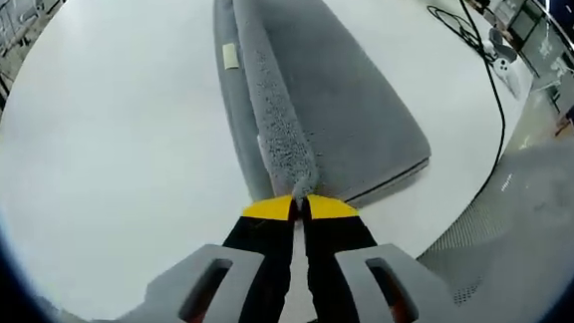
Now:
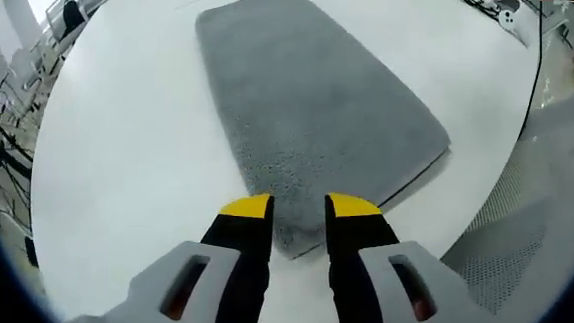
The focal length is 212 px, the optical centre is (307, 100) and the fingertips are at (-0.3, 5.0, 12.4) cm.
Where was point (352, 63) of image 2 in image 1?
[353, 64]
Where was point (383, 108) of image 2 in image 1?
[374, 109]
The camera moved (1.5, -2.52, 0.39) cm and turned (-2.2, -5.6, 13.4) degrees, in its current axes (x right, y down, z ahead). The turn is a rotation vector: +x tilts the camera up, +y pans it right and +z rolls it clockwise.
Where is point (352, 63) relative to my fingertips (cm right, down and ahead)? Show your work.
In image 1: (353, 64)
Lens distortion: small
Without the rotation = (353, 64) rotated by (2.2, 5.6, -13.4) degrees = (365, 42)
Shift in y = 42 − 63 = -21 px
Pixels from centre = 42 − 100 = -58 px
Depth = (focal length × move down − pixels from centre × move ahead) / shift = (212 × (-2.52) − (-58) × 0.39) / (-21) = (-534.24 − (-22.62)) / (-21) = -511.62 / (-21) = 24.4 cm
Right of the camera = (x − centre x) × depth / focal length = (352 − 307) × 24.4 / 212 = 5.2 cm
Down from the camera = (y − centre y) × depth / focal length = (63 − 100) × 24.4 / 212 = -4.3 cm
Offset = (right, down, depth) − fingertips = (5.2, -4.3, 24.4) − (-0.3, 5.0, 12.4) = (5.5, -9.3, 12.0) cm
Between the fingers? no
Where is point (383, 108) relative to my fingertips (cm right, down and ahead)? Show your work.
In image 1: (374, 109)
Lens distortion: small
Without the rotation = (374, 109) rotated by (2.2, 5.6, -13.4) degrees = (397, 82)
Shift in y = 82 − 108 = -26 px
Pixels from centre = 82 − 100 = -18 px
Depth = (focal length × move down − pixels from centre × move ahead) / shift = (212 × (-2.52) − (-18) × 0.39) / (-26) = (-534.24 − (-7.02)) / (-26) = -527.22 / (-26) = 20.3 cm
Right of the camera ≈ 7.6 cm
Down from the camera ≈ 0.8 cm
Offset = (right, down, depth) − fingertips = (7.6, 0.8, 20.3) − (-0.3, 5.0, 12.4) = (7.9, -4.2, 7.9) cm
Between the fingers? no
